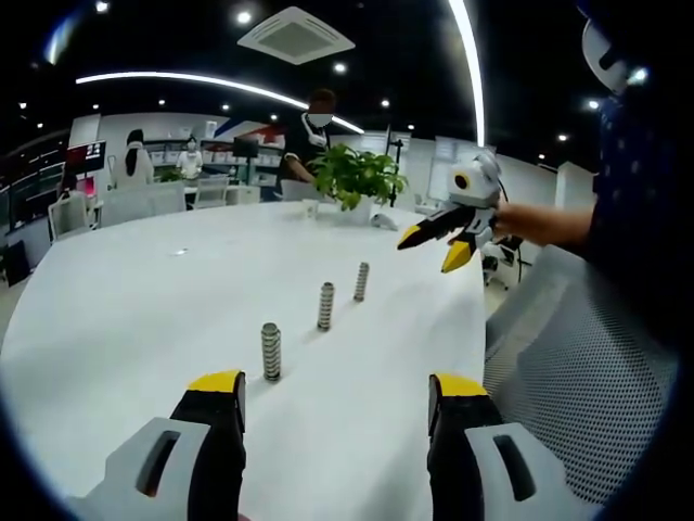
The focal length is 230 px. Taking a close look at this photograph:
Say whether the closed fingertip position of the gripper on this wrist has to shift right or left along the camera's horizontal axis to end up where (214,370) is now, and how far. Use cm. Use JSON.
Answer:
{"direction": "left", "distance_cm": 12.3}

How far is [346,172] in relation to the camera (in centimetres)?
80.9

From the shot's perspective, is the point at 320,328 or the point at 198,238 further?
the point at 198,238

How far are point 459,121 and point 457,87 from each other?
3.692ft

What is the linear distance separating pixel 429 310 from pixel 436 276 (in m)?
0.17

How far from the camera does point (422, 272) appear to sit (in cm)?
49.6

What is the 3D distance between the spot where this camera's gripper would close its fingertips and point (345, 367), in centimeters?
10.5

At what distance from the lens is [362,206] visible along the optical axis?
907 millimetres

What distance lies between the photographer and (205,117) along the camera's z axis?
10.932ft

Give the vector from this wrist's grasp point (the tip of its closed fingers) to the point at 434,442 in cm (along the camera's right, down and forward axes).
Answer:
(3.3, 1.1, -5.0)

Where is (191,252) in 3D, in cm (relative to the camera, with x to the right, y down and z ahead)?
(-34.0, -3.4, 43.6)

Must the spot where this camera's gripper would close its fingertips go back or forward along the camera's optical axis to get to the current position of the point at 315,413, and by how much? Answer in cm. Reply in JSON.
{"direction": "forward", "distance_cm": 4.2}

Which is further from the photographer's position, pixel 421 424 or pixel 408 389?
pixel 408 389

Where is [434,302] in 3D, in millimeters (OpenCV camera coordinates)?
(157, 60, 366)

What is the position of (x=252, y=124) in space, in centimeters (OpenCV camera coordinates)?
(-203.3, -323.3, 415.1)

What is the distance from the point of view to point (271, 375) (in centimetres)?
18.0

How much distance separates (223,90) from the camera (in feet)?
10.09

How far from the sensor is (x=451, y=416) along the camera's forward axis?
0.07 m

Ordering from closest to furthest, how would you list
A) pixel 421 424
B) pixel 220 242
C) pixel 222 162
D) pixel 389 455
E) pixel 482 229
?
pixel 389 455 → pixel 421 424 → pixel 482 229 → pixel 220 242 → pixel 222 162

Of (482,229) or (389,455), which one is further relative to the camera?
(482,229)

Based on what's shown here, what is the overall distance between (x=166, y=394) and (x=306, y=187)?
1.48 meters

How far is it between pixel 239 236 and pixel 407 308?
0.49 metres

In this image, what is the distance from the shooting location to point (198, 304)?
0.27 metres

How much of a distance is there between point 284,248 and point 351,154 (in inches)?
20.35

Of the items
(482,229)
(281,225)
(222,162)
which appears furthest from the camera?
(222,162)

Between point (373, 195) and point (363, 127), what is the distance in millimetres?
4965

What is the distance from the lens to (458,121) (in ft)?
10.92
